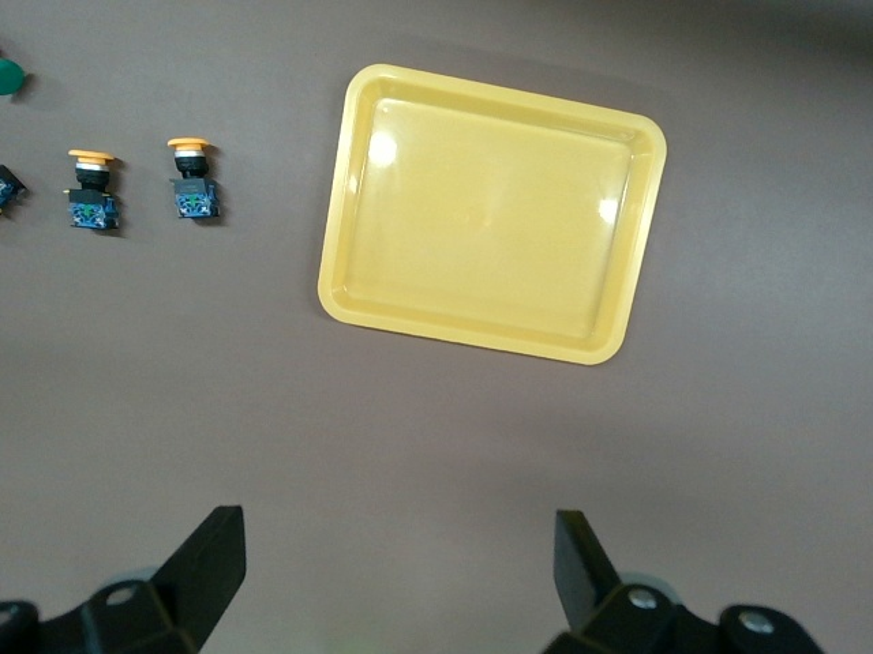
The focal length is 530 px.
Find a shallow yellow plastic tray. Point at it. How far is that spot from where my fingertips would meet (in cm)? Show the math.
Where the fingertips would meet: at (405, 521), depth ≈ 16.4 cm
Shallow yellow plastic tray: at (489, 217), depth ≈ 57.3 cm
Ahead = object depth - fingertip depth = 57.3 - 16.4 = 40.9 cm
Right of the fingertips ≈ 6.4 cm
Down from the fingertips ≈ -18.1 cm
Straight-line distance = √(ahead² + right² + down²) = √(40.9² + 6.4² + (-18.1)²) = 45.2 cm
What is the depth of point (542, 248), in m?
0.580
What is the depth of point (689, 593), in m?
0.647
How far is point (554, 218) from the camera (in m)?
0.575
